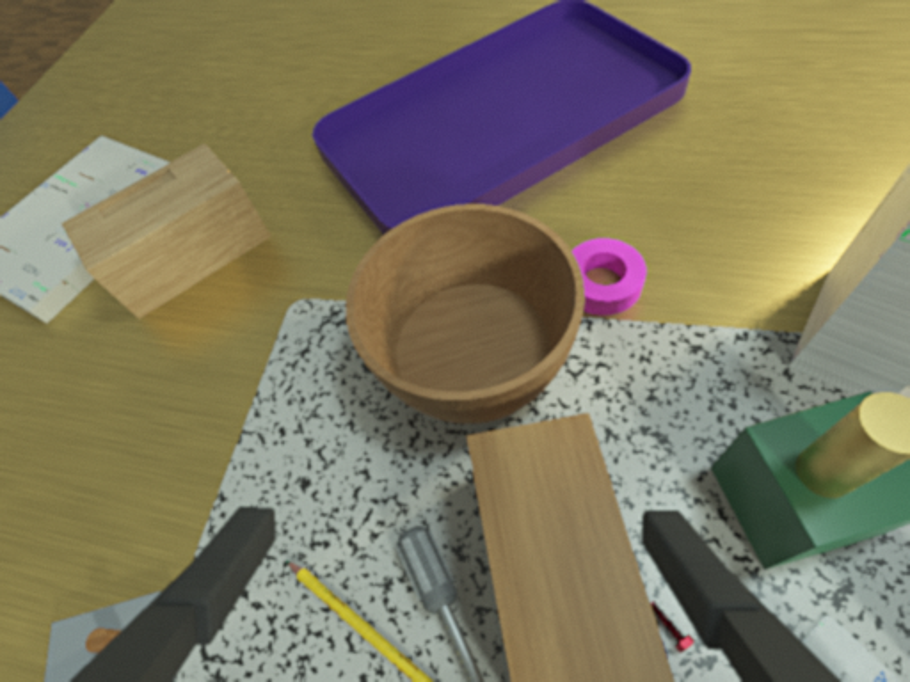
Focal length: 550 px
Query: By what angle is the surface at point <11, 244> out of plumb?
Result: 90°
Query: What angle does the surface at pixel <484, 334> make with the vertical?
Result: 90°
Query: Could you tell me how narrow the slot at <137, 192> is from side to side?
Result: 1.7 centimetres
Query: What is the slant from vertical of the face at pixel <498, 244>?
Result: 10°
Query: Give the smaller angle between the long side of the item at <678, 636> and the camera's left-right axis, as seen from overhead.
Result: 55°
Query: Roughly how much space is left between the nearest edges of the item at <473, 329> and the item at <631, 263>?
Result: 1.9 centimetres
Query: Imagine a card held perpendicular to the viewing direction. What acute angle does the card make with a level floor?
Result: 32°
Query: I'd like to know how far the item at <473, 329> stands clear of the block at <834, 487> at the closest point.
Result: 10.0 centimetres
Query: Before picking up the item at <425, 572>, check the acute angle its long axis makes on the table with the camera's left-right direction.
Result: 63°
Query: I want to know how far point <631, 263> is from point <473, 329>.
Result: 12.8 centimetres
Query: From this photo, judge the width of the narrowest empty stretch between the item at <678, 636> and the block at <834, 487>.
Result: 5.8 centimetres
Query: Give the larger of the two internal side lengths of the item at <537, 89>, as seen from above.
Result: 33.2 centimetres
